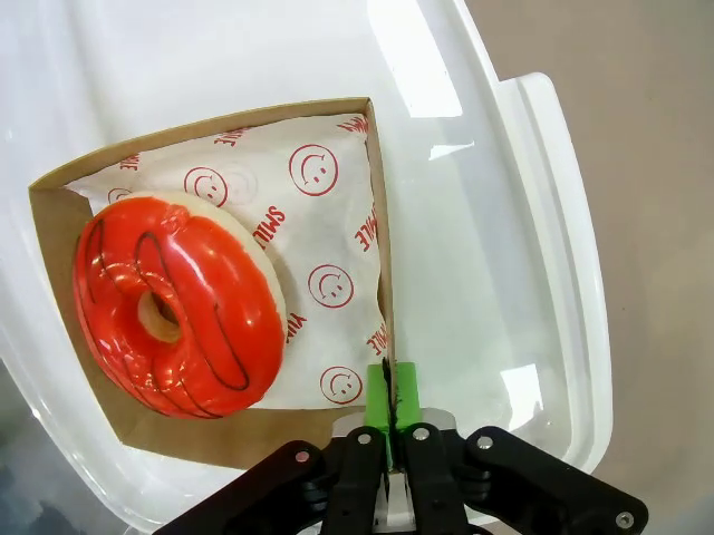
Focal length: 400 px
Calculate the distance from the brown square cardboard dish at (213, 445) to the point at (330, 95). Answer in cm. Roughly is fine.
16 centimetres.
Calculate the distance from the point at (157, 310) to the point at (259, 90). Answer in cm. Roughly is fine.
10 centimetres.
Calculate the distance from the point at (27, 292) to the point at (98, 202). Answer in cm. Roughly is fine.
9 centimetres.
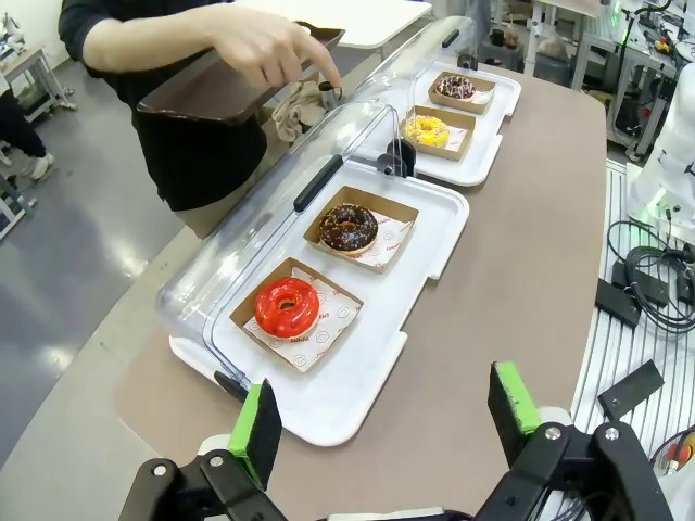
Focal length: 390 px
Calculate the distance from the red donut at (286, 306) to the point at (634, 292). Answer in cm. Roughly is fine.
69 centimetres.
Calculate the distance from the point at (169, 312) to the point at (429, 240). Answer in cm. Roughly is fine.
40 centimetres.
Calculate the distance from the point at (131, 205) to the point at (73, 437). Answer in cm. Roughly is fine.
138 centimetres.
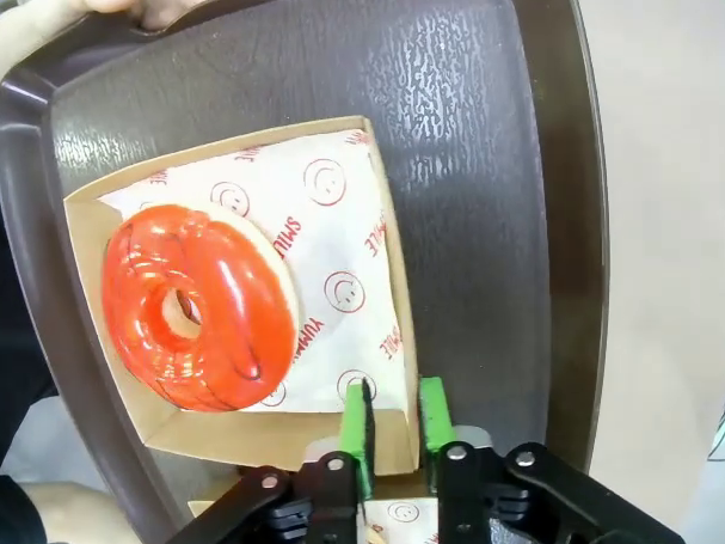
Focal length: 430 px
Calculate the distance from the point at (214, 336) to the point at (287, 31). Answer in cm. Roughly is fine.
13 centimetres.
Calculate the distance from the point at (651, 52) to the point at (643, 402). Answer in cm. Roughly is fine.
39 centimetres.
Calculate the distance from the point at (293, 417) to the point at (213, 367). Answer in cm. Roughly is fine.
5 centimetres.
